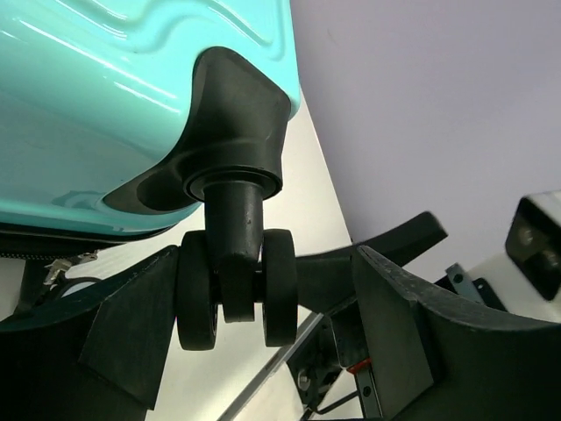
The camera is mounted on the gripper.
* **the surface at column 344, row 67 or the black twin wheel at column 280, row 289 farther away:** the surface at column 344, row 67
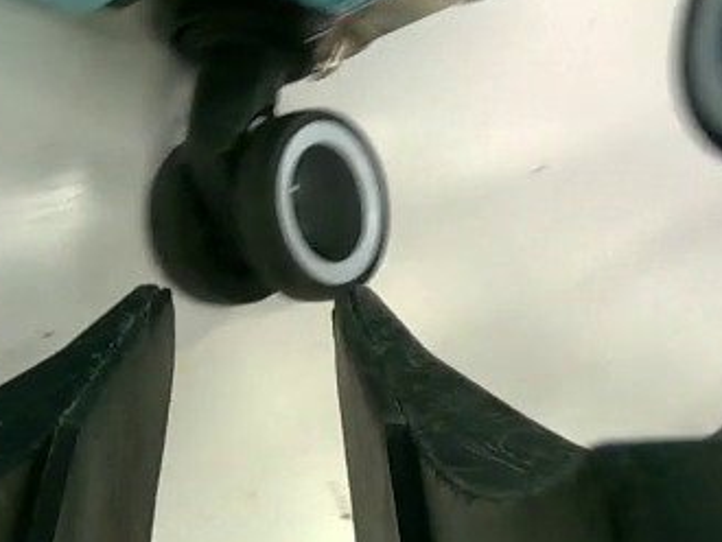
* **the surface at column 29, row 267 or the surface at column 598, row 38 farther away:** the surface at column 598, row 38
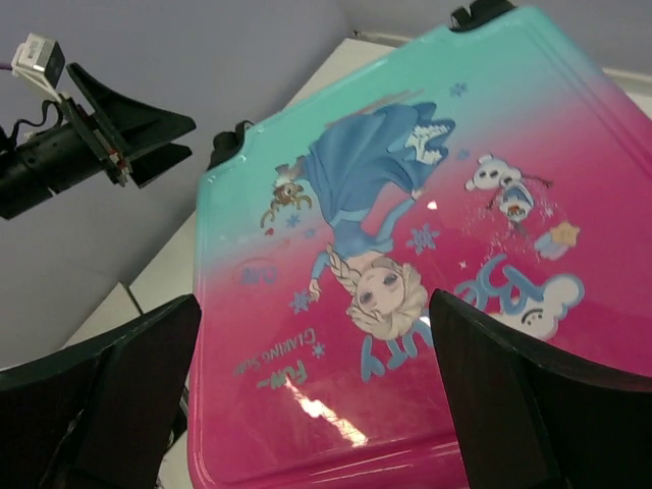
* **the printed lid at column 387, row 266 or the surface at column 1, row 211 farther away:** the surface at column 1, row 211
